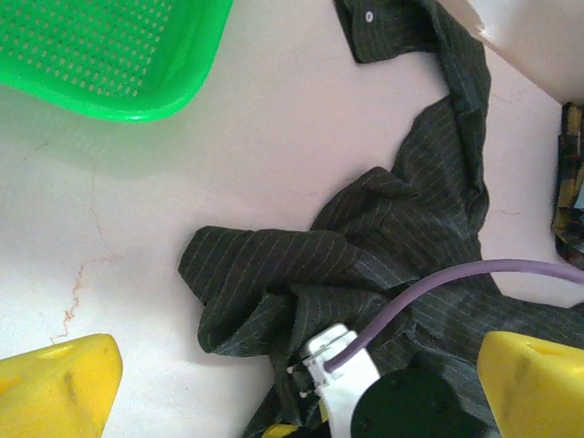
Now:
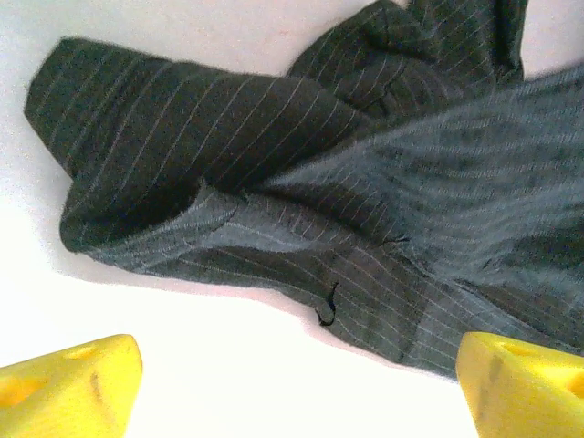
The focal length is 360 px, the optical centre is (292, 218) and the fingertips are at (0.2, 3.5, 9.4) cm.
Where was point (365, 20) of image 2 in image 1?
[364, 182]
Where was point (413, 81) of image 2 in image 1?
[400, 215]
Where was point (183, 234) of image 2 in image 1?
[261, 319]
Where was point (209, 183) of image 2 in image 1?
[268, 292]
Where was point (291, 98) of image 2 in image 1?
[317, 248]
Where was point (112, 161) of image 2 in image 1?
[223, 294]
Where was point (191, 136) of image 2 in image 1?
[263, 275]
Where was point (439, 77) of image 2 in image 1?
[418, 209]
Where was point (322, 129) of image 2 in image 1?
[337, 262]
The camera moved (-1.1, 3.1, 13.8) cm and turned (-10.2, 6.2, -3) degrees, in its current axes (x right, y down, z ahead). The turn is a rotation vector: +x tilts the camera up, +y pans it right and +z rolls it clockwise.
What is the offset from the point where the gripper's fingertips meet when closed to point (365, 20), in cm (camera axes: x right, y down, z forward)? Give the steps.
Match in image 1: (364, 182)
Lens distortion: small
Corrected for the turn = (364, 182) rotated by (10.2, -6.2, 3) degrees = (329, 119)
Shift in y = 119 - 20 = 99 px
Pixels from centre = 119 - 218 = -99 px
Depth = (focal length * move down - pixels from centre * move ahead) / shift = (360 * 3.1 - (-99) * 13.8) / 99 = (1116 - (-1366.2)) / 99 = 2482.2 / 99 = 25.1 cm
Right of the camera: about 5.2 cm
Down from the camera: about -13.9 cm
Offset = (right, down, depth) - fingertips = (5.2, -13.9, 25.1) - (0.2, 3.5, 9.4) = (5.0, -17.4, 15.7) cm
Between the fingers? no
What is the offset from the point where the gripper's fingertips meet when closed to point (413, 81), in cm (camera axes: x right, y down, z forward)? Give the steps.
Match in image 1: (400, 215)
Lens distortion: small
Corrected for the turn = (400, 215) rotated by (10.2, -6.2, 3) degrees = (362, 156)
Shift in y = 156 - 81 = 75 px
Pixels from centre = 156 - 218 = -62 px
Depth = (focal length * move down - pixels from centre * move ahead) / shift = (360 * 3.1 - (-62) * 13.8) / 75 = (1116 - (-855.6)) / 75 = 1971.6 / 75 = 26.3 cm
Right of the camera = (x - centre x) * depth / focal length = (413 - 292) * 26.3 / 360 = 8.8 cm
Down from the camera = (y - centre y) * depth / focal length = (81 - 218) * 26.3 / 360 = -10.0 cm
Offset = (right, down, depth) - fingertips = (8.8, -10.0, 26.3) - (0.2, 3.5, 9.4) = (8.6, -13.5, 16.9) cm
Between the fingers? no
